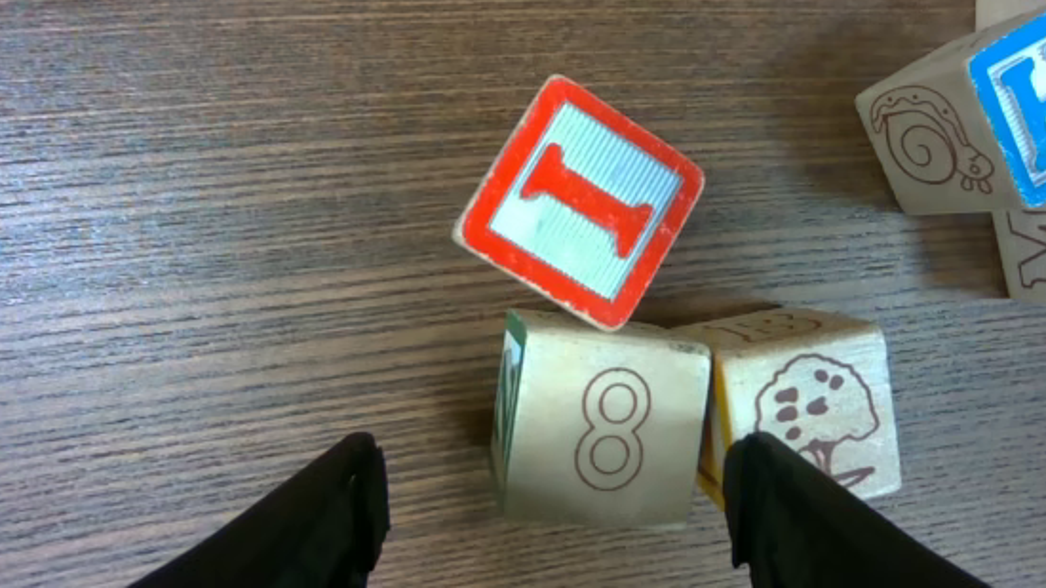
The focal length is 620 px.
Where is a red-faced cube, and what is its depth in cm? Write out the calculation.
Pixel: (579, 208)
Endpoints: (500, 153), (665, 254)
Size in the image = sqrt((665 - 500)^2 + (254 - 153)^2) = 193 px
Physical size: about 3.0 cm
Distance from the camera = focal length * physical size / size in the image = 620 * 3.0 / 193 = 9.6 cm
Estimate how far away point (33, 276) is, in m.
0.109
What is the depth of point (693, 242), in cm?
13.1
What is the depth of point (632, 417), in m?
0.097
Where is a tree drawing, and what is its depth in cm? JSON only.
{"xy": [816, 410], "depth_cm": 10.2}
